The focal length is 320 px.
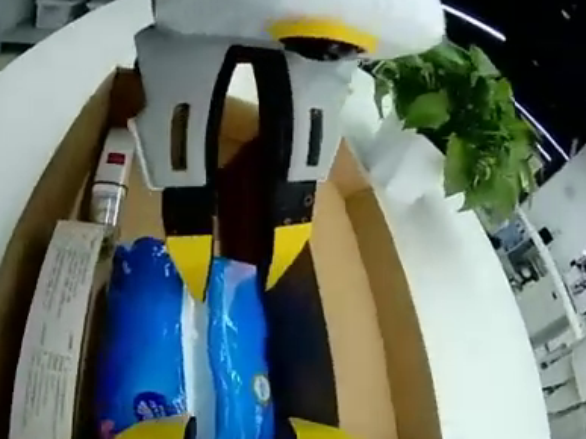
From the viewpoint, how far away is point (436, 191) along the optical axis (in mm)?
785

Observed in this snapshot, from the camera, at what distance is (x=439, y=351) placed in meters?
0.359

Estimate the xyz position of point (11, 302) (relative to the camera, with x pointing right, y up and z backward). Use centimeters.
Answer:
(-11.9, -3.1, -9.3)

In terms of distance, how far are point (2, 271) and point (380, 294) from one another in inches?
12.04

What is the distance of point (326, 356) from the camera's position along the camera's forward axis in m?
0.149

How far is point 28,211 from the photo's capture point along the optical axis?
0.106 metres

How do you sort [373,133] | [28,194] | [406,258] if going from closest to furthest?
[28,194], [406,258], [373,133]

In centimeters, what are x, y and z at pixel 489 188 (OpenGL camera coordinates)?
(31.6, 6.1, -44.1)

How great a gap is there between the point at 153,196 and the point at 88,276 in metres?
0.143

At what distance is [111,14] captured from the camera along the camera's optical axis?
0.537 m

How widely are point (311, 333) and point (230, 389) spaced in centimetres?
5.2

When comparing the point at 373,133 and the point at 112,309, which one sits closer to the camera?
the point at 112,309

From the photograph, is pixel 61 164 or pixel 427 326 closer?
pixel 61 164

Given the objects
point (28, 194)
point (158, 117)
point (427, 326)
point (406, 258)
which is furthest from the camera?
point (406, 258)

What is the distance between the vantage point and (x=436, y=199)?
739mm

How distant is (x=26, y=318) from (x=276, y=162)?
0.475 ft

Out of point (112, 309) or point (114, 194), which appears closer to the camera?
point (112, 309)

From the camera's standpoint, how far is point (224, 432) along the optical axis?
119 millimetres

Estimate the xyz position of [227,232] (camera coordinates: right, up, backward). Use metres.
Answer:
(-0.056, -0.011, -0.274)

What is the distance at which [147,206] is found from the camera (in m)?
0.250

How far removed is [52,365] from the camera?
0.302ft

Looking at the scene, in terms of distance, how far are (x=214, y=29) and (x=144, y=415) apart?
0.481ft

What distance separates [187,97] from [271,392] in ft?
0.495
